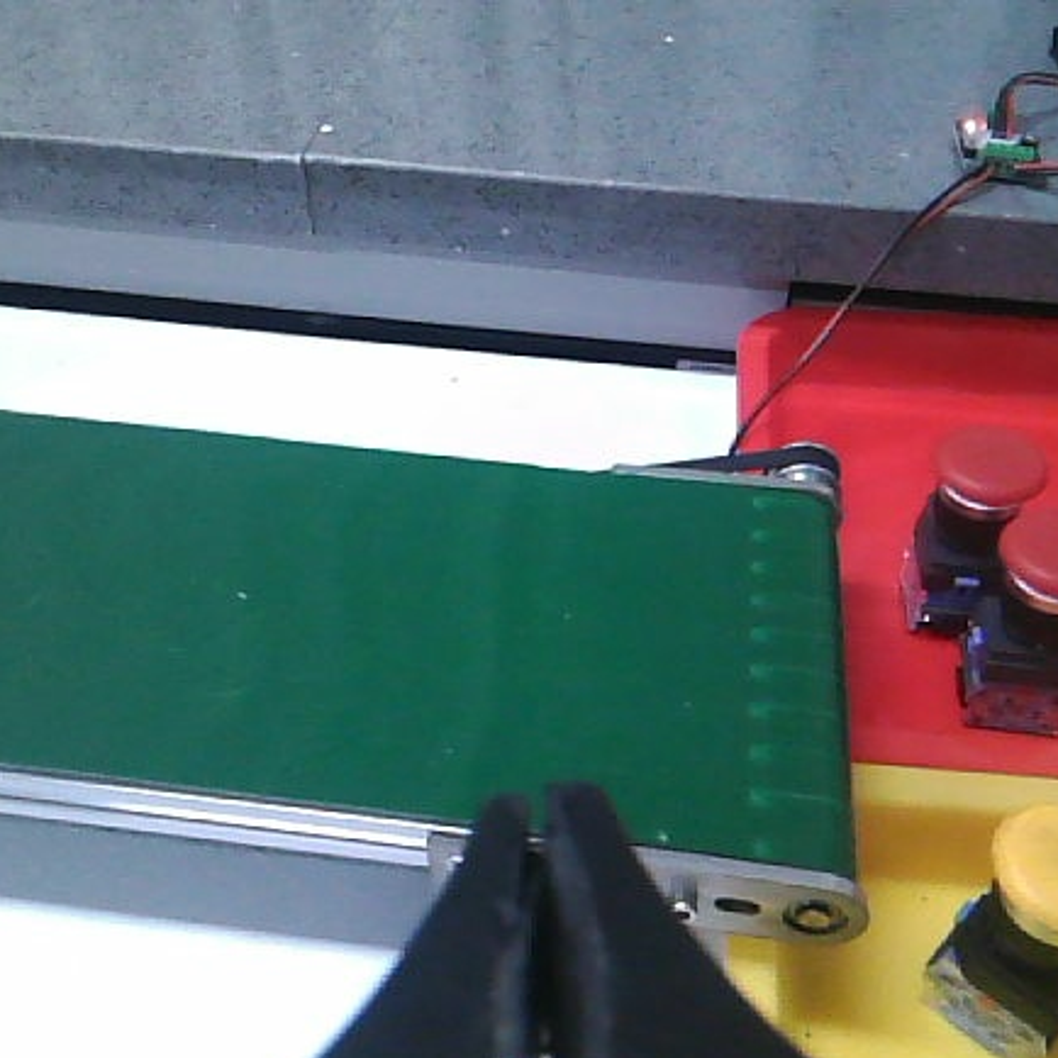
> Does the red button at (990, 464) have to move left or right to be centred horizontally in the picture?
Left
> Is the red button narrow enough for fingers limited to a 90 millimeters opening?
Yes
